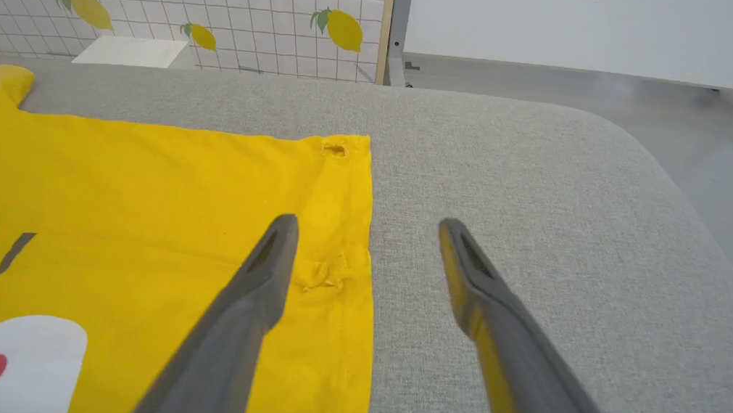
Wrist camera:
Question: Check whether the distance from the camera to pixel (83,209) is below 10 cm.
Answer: No

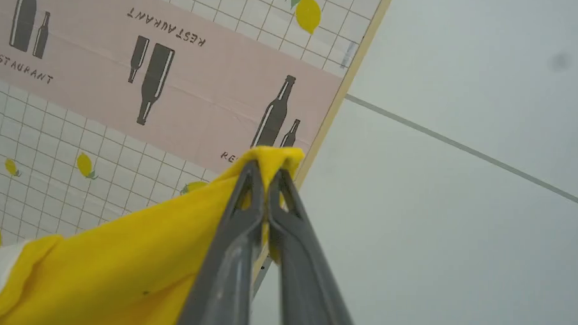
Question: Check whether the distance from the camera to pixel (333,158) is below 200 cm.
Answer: Yes

